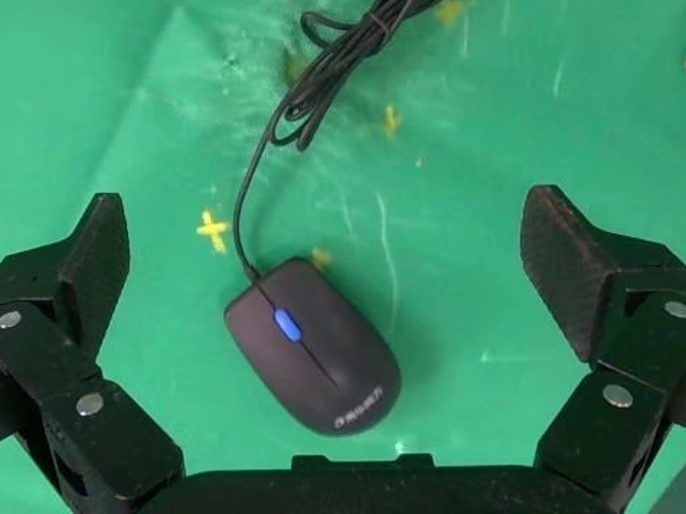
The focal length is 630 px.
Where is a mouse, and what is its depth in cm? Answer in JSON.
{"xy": [319, 354], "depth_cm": 31.1}
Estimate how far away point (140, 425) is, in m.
0.077
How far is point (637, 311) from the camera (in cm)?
9.7
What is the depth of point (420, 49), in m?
0.290
